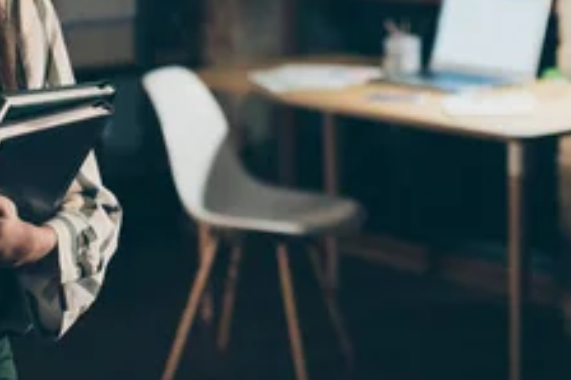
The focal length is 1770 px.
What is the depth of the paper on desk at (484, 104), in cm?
476.2
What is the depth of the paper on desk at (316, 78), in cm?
532.4
